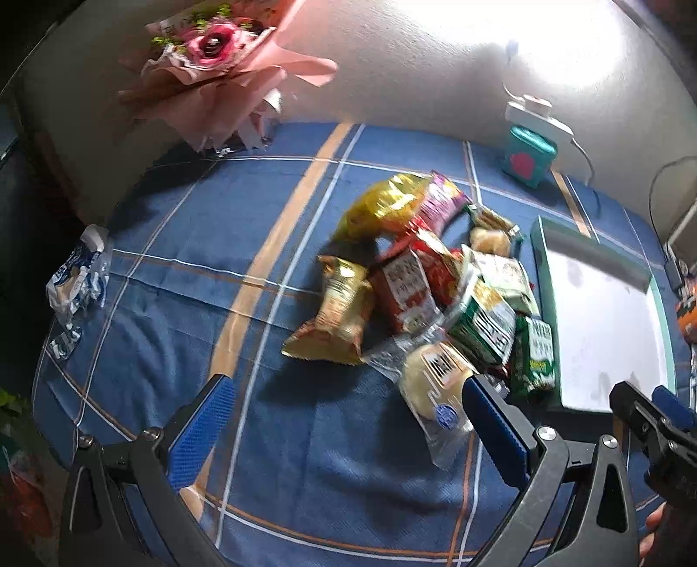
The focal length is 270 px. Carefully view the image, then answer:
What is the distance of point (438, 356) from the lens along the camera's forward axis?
0.18 meters

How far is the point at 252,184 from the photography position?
34.8 cm

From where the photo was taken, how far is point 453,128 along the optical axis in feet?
1.29

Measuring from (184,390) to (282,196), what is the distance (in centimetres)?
26.1

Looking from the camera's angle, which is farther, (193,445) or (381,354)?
(381,354)

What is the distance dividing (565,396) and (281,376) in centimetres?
27.5

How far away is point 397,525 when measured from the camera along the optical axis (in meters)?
0.15

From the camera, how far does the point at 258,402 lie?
204 mm

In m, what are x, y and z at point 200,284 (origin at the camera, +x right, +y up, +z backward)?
(-0.162, 0.016, -0.264)

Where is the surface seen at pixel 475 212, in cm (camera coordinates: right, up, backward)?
(14.6, 9.9, -26.8)

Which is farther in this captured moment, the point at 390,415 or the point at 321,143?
the point at 321,143

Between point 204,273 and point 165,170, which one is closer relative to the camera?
point 204,273

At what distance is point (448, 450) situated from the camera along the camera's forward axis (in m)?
0.14

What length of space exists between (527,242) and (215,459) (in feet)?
1.35

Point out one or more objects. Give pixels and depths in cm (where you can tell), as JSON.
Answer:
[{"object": "pink bouquet", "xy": [218, 74]}, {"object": "gold packet", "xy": [340, 314], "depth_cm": 19.9}, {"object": "clear-wrapped bun", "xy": [431, 380]}, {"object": "crumpled blue-white wrapper", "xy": [76, 284]}]

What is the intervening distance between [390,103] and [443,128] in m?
0.11

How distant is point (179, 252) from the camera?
290mm

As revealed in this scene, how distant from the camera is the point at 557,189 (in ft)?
1.14
